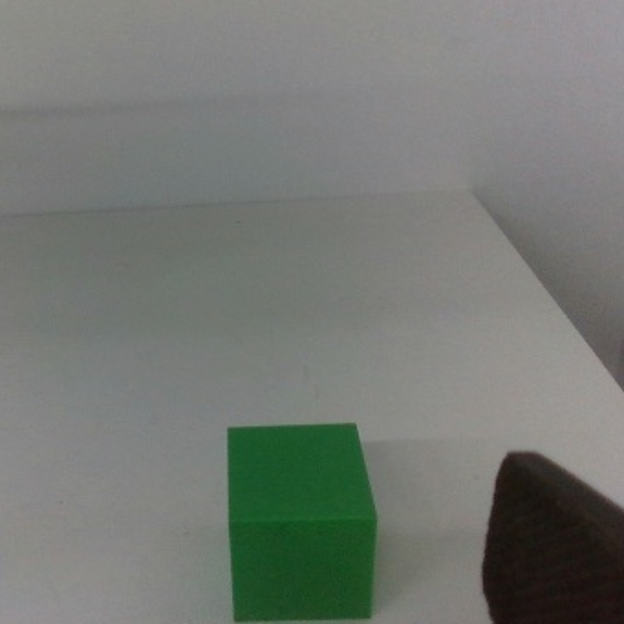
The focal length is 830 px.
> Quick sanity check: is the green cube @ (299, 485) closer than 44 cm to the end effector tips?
yep
